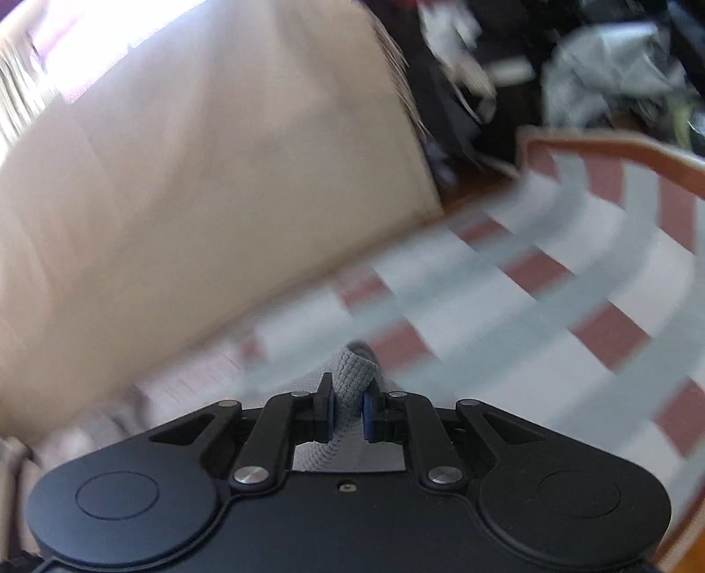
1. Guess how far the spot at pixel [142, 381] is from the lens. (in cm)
Approx. 56.1cm.
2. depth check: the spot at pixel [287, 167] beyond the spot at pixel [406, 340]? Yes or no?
Yes.
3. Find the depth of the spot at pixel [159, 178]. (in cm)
Approx. 40.4cm.
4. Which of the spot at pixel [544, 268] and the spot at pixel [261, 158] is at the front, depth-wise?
The spot at pixel [544, 268].
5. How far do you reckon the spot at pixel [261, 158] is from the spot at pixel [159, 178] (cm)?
Approx. 15.8cm.
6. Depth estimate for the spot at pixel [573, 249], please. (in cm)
Approx. 35.5cm.
